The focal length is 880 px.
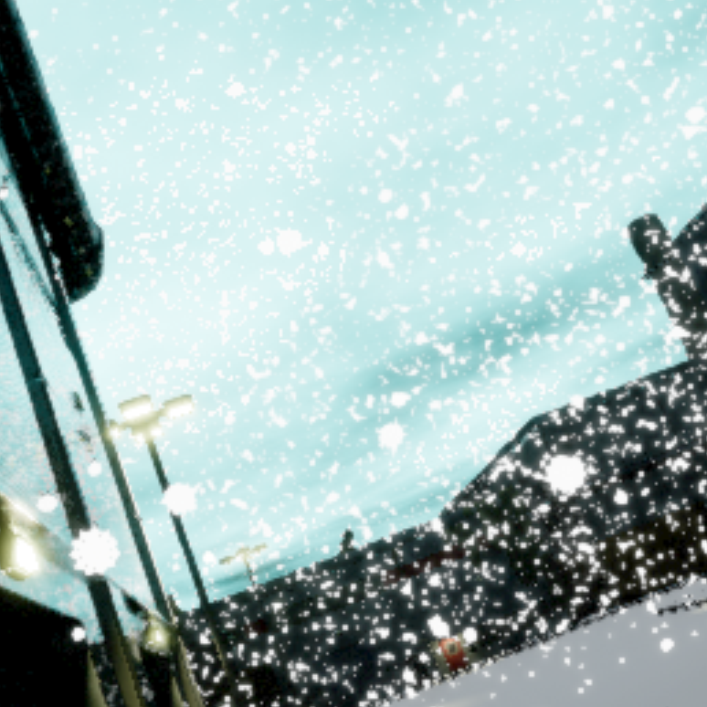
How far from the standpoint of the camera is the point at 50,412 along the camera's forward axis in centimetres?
981

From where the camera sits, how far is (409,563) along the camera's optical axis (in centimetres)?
6634

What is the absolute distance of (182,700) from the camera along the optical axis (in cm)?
1520

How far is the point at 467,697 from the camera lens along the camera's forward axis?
41.9m

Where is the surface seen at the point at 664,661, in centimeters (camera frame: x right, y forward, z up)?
(971, 2813, -991)

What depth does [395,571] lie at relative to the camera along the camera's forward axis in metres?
65.8

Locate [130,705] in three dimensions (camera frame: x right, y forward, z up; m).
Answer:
(-2.35, 8.69, -3.70)

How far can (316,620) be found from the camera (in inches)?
2520

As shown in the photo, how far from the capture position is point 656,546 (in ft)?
227

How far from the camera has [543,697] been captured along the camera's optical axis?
1204 inches

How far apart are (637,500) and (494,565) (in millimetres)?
14196

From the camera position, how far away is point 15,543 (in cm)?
572

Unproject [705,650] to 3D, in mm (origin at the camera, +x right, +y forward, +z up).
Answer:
(10554, 27137, -9186)
